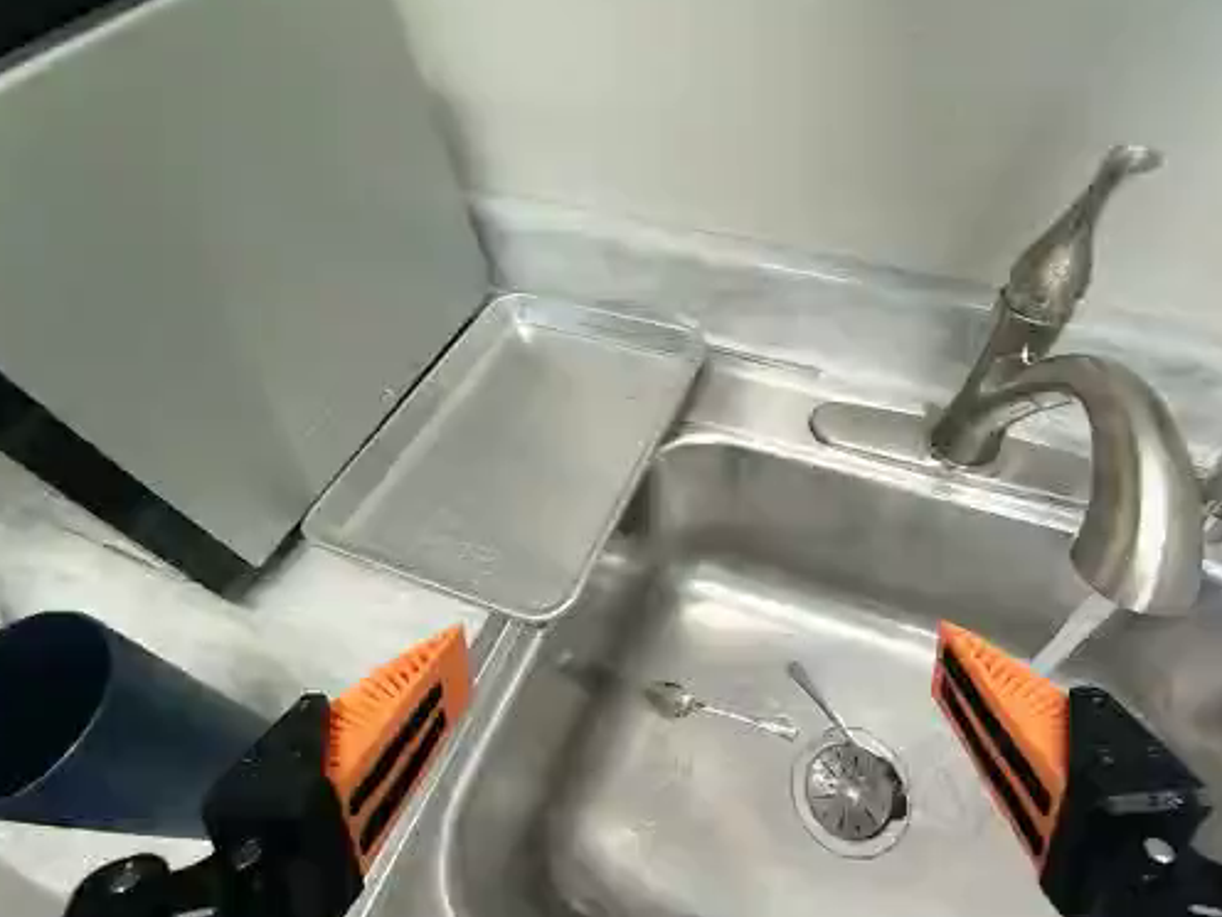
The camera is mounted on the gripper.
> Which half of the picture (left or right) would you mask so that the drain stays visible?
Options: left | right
left
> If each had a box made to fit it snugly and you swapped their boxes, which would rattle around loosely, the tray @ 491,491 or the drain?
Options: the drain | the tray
the drain
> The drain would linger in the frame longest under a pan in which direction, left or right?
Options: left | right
right
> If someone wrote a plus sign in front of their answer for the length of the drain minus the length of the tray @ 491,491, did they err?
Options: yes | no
yes
